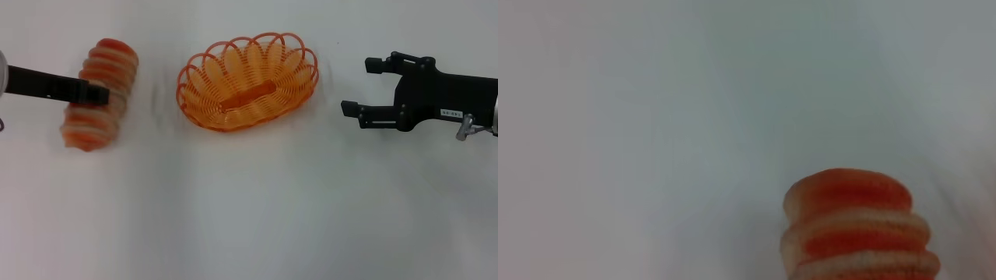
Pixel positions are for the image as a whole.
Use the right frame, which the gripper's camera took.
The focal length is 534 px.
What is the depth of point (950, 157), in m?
0.281
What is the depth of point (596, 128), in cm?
23.8
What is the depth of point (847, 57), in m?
0.297
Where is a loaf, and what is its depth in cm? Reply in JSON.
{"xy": [861, 251], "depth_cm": 19.6}
